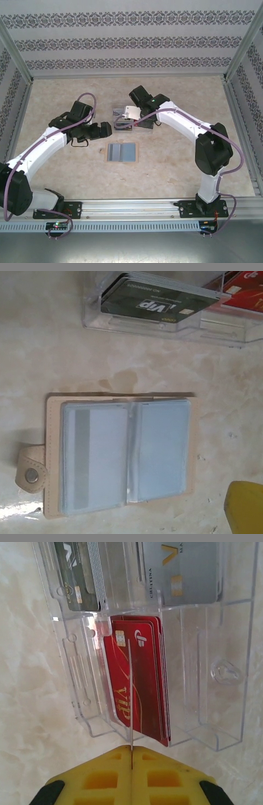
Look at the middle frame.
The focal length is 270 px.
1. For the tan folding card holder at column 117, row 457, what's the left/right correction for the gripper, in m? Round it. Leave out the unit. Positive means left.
-0.02
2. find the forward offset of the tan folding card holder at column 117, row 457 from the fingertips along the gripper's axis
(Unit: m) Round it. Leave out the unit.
0.12
